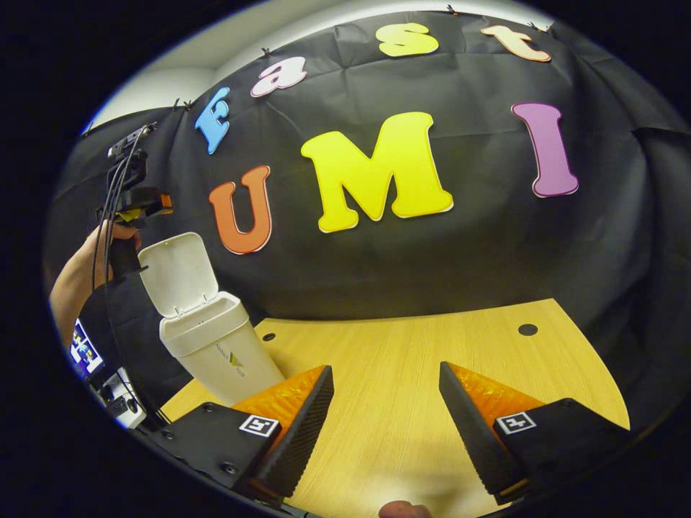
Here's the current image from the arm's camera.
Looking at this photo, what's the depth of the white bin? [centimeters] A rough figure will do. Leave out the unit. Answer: 35
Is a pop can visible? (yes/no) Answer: no
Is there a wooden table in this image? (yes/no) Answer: yes
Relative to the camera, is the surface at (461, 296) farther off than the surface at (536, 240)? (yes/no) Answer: yes
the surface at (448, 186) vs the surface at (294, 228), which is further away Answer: surface at (294, 228)
